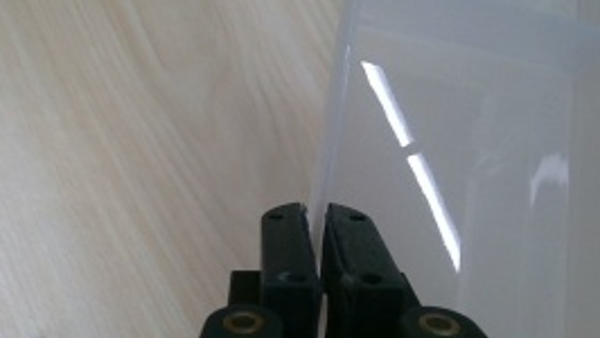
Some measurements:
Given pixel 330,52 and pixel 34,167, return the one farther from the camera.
pixel 330,52
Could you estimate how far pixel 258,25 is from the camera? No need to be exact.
approx. 199mm
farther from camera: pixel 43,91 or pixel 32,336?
pixel 43,91
